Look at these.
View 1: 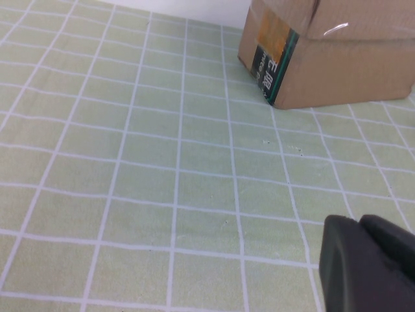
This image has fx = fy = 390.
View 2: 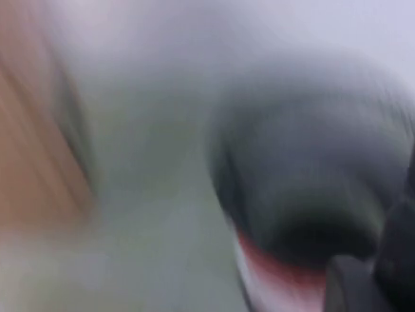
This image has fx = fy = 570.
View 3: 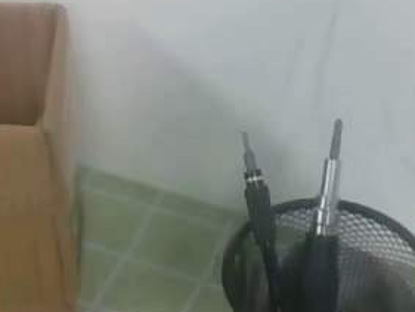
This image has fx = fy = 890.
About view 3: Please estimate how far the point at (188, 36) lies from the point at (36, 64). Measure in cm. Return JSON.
{"value_cm": 11.0}
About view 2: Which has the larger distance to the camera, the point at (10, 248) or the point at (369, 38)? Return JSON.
{"value": "point at (369, 38)"}
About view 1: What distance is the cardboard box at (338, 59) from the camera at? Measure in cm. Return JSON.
{"value_cm": 39.2}
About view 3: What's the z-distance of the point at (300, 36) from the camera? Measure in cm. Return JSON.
{"value_cm": 55.3}
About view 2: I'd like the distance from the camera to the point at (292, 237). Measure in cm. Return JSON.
{"value_cm": 27.9}
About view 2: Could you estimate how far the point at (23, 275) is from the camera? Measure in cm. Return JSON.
{"value_cm": 32.5}
